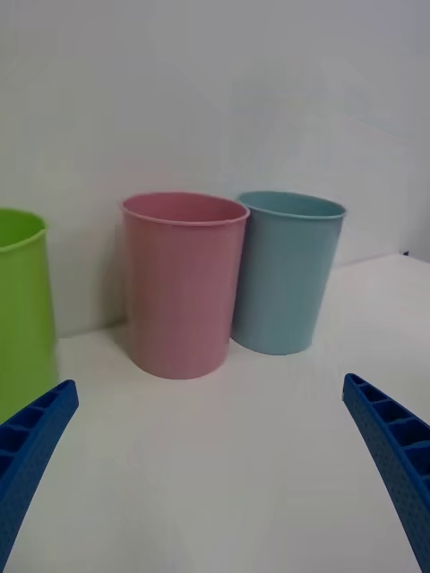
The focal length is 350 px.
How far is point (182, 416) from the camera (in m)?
0.426
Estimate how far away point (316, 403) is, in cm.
46.1
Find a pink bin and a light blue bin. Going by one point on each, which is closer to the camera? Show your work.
Pink bin: at (183, 267), depth ≈ 40.6 cm
Light blue bin: at (288, 253), depth ≈ 47.4 cm
Compare the depths: 40.6 < 47.4
Closer: pink bin
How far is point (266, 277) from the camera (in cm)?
49.7
